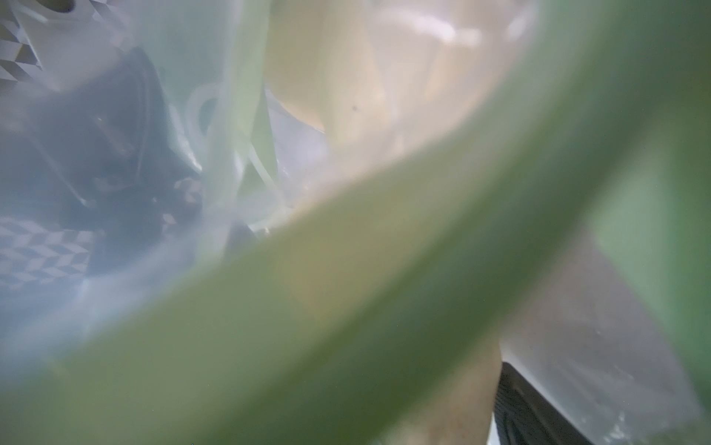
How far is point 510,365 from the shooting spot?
8.4cm

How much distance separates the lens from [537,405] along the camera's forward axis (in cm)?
7.1
